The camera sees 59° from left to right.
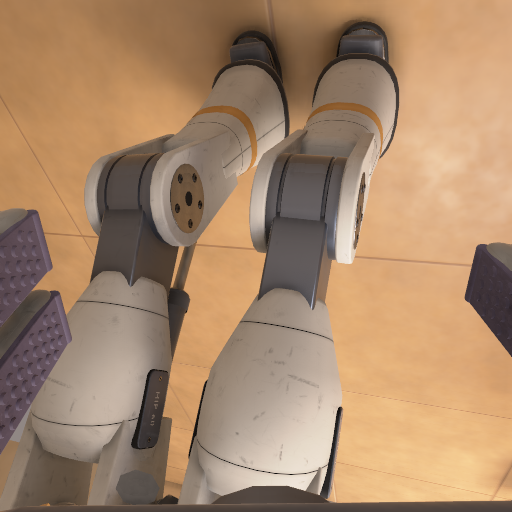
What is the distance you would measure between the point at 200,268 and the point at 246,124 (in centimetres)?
63.4

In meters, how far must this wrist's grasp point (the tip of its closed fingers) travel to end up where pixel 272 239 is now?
0.235

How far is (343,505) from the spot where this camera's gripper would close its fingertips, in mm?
111

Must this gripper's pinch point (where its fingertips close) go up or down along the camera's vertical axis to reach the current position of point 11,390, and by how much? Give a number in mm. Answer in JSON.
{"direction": "down", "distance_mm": 27}

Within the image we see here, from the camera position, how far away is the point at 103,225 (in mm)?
420

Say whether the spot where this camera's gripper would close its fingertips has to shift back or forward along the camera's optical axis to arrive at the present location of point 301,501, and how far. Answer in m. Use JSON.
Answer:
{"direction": "back", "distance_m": 0.108}

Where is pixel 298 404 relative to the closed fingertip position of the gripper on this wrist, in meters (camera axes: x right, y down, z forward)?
(0.027, 0.094, 0.170)

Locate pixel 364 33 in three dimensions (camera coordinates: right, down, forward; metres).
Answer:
(0.153, -0.314, 0.638)

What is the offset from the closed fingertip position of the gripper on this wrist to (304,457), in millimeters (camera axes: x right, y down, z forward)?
(30, 128, 166)

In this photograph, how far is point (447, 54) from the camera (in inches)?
25.52

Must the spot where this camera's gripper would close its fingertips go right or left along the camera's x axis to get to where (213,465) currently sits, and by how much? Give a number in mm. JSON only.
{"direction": "left", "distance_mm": 31}

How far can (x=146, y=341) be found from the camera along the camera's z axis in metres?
0.378

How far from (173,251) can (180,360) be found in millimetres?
1187

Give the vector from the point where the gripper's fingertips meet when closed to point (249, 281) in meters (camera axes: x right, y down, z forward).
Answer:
(-0.018, 0.059, 1.017)

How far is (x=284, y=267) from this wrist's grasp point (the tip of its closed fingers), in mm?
227

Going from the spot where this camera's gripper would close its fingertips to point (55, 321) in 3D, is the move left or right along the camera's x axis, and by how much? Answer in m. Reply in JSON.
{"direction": "left", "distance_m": 0.060}

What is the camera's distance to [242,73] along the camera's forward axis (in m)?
0.656

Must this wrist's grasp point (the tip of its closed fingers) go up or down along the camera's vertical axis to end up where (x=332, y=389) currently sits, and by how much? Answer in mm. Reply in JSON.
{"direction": "down", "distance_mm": 90}

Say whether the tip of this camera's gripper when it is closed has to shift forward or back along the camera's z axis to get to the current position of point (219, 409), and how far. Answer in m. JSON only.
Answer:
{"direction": "forward", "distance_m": 0.179}

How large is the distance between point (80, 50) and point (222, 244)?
0.492m
